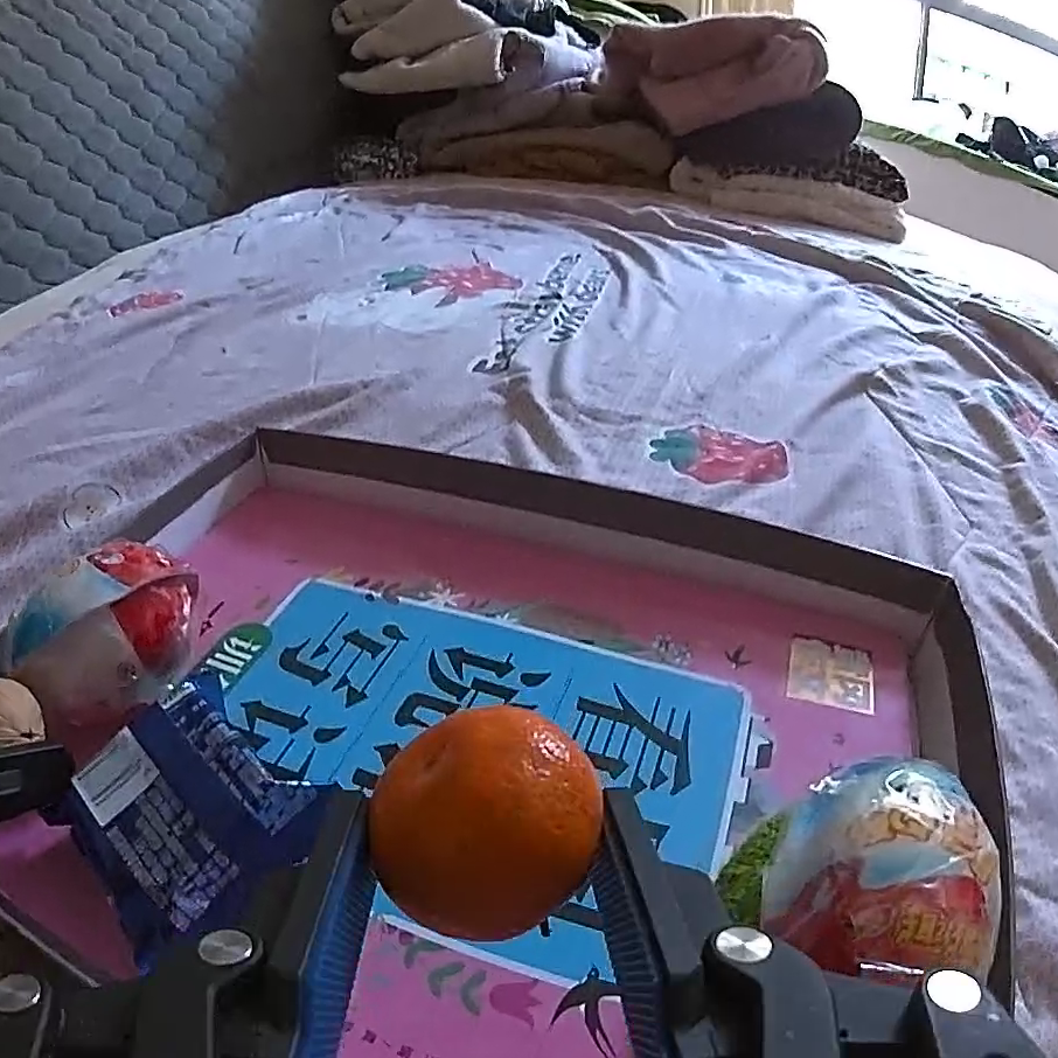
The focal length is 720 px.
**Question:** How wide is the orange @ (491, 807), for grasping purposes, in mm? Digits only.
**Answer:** 36

